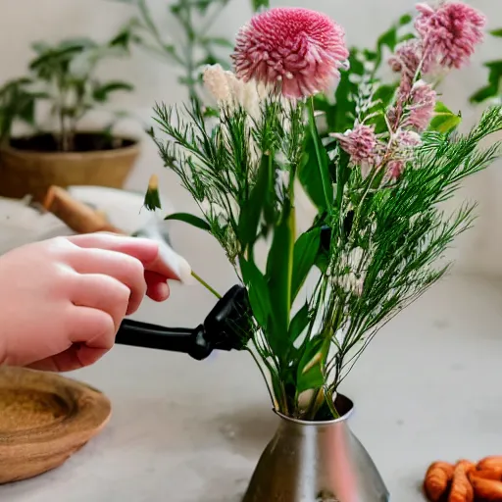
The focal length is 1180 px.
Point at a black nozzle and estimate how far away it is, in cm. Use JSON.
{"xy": [200, 337], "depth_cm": 92.1}
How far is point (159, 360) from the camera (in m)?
1.221
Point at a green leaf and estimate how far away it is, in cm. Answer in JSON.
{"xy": [281, 275], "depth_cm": 81.5}
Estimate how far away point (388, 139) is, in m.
0.783
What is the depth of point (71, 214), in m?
1.319
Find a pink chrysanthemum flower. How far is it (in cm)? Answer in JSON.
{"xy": [291, 51], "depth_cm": 73.6}
